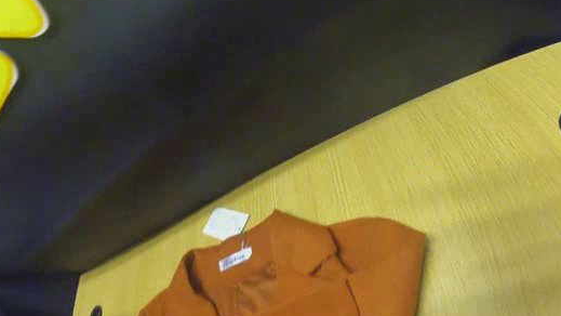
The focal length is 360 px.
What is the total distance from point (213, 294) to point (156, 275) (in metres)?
0.171

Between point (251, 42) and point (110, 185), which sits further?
point (110, 185)

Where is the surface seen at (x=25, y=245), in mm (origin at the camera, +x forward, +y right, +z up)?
(511, -485, -159)

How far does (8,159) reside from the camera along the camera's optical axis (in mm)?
355

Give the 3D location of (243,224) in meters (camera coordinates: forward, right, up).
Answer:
(0.499, -0.054, -0.110)

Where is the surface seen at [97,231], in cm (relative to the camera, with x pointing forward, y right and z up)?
(54.5, -32.6, -13.5)

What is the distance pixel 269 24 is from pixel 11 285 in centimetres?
89.0

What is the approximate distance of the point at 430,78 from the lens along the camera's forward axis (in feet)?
1.352

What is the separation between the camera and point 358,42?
34.7 cm

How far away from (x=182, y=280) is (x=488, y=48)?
0.568 metres

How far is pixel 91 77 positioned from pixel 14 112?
0.356 feet

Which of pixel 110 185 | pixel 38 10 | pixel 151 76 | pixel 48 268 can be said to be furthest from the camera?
pixel 48 268

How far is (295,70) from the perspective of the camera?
367 millimetres

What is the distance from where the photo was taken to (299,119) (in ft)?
1.435

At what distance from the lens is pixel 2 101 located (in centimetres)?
29.0

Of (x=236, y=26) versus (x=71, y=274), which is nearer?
(x=236, y=26)

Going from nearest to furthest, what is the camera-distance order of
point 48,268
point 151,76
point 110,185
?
point 151,76 < point 110,185 < point 48,268

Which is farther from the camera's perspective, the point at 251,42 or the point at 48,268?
the point at 48,268

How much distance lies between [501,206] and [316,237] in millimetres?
215

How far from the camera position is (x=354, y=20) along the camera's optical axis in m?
0.321

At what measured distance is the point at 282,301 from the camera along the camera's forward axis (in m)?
0.362

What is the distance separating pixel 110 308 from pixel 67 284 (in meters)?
0.254

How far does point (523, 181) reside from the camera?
0.995 ft
